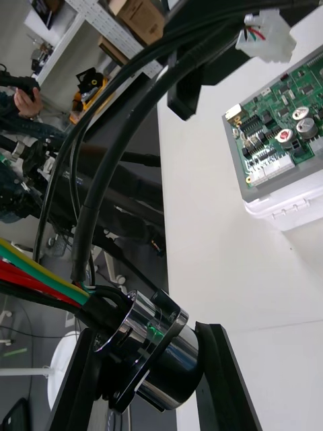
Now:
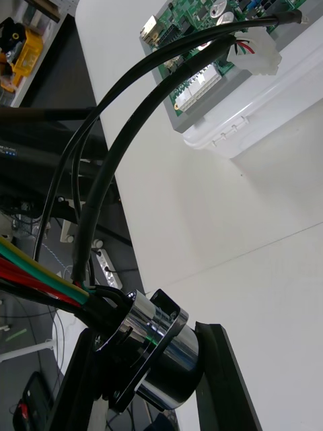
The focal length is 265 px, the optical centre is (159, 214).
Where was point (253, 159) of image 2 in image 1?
[305, 237]
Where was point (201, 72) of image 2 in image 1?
[277, 158]
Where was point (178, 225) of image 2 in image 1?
[220, 282]
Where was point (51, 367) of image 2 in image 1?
[40, 397]
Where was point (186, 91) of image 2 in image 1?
[261, 171]
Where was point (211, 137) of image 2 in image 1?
[272, 211]
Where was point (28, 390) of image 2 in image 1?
[9, 418]
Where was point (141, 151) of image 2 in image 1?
[195, 205]
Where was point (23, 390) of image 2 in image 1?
[4, 416]
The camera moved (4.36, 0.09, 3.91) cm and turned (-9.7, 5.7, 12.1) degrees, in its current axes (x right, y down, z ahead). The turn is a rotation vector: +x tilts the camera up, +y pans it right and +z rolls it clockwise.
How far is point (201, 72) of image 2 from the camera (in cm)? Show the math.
Match in image 1: (277, 158)
Lens distortion: small
Corrected for the turn = (277, 158) rotated by (9.7, -5.7, -12.1) degrees = (233, 90)
Disparity in x = 233 - 201 = 32 px
Pixels from centre = 233 - 159 = 74 px
Depth = (focal length · move right - pixels from centre · move ahead) / disparity = (265 · 4.36 - 74 · 3.91) / 32 = (1155.4 - 289.34) / 32 = 866.06 / 32 = 27.1 cm
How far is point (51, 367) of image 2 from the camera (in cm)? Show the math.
Match in image 1: (40, 397)
Lens distortion: too large to triangulate
Depth by eye ≈ 285.7 cm
